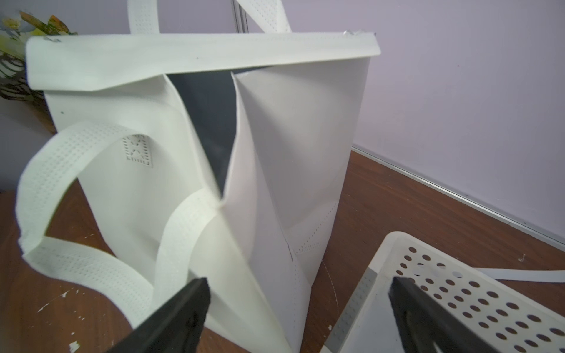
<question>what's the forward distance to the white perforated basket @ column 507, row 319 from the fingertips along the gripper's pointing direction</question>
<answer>0.061 metres.</answer>
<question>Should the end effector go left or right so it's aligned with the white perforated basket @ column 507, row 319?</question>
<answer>Right.</answer>
